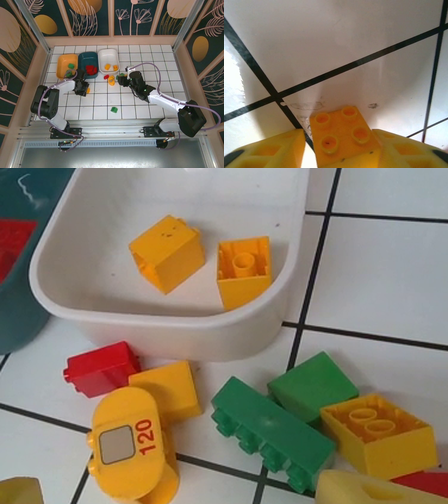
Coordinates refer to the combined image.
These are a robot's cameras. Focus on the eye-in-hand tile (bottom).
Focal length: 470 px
- the yellow brick @ (378,434) distance from fingertips: 5.9 in
- claw tip to the long green brick @ (272,433) distance: 5.9 in
- the red brick @ (101,368) forward distance from tips along the tool axis: 6.7 in
- end effector lateral offset to the red brick @ (101,368): left by 1.6 in
